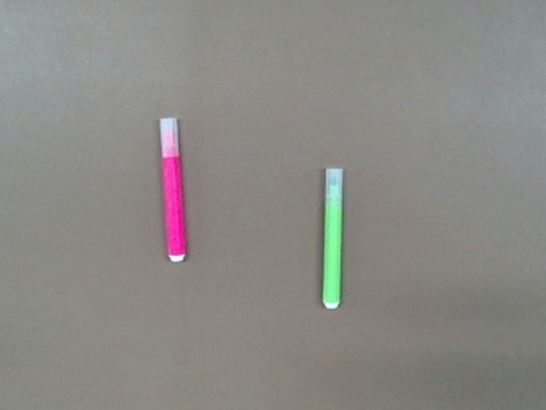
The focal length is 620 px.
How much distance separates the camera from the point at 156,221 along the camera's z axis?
1.917 feet

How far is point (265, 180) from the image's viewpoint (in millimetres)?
583

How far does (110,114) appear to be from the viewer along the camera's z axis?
572mm

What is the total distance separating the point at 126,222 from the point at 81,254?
5.4 centimetres

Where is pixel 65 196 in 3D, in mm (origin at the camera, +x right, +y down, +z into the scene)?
(-196, -7, 579)

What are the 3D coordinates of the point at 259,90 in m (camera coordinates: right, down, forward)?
(-0.013, -0.104, 0.574)

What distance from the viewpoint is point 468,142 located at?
584 millimetres

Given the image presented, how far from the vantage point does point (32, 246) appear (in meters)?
0.584

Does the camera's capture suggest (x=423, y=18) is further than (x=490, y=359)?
No

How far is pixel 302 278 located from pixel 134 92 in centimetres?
23.5

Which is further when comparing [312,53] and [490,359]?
[490,359]

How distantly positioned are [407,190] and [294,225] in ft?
0.362

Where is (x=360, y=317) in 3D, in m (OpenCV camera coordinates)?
(0.084, 0.109, 0.600)

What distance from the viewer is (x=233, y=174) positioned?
58.1 centimetres

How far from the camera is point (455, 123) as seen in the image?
58.2cm

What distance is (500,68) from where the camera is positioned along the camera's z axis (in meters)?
0.578

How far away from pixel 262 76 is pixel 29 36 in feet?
0.706

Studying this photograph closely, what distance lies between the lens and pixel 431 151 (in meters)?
0.585

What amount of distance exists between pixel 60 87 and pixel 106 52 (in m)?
0.054

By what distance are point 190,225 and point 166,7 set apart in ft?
0.657
